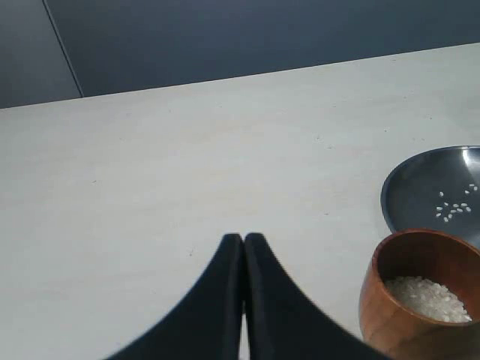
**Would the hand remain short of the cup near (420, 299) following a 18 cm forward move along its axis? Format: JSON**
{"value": false}

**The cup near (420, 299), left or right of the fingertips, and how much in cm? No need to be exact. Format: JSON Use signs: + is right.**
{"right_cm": 12}

